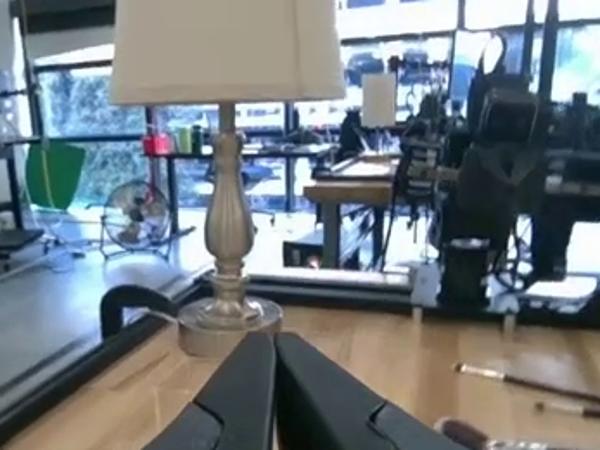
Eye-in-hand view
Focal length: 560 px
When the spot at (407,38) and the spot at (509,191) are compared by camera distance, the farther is the spot at (407,38).
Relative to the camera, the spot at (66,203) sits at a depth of 4.98 m.
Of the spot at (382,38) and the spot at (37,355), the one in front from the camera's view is the spot at (37,355).
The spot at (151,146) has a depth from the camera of 4.58 m.
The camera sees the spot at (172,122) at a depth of 4.68 m.
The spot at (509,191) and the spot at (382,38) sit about 4.28 m from each other.
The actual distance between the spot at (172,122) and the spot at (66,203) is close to 1.30 m.
